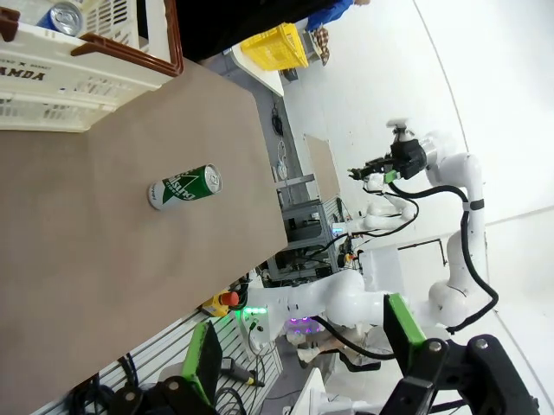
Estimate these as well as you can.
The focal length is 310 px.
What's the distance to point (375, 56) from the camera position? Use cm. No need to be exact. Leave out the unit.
397
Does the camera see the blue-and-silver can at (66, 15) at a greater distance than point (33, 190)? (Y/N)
N
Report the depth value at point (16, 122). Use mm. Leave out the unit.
282
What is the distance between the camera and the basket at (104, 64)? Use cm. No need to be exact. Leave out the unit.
26
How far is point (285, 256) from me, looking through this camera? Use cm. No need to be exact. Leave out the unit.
302
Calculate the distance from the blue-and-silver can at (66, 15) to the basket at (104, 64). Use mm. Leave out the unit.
117
